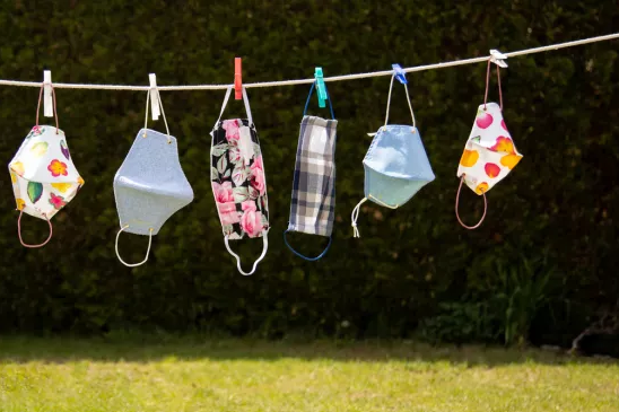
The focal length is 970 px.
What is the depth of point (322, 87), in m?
3.647
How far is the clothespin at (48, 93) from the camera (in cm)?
367.4
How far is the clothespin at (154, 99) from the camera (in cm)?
369.7
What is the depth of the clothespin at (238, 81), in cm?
368.9
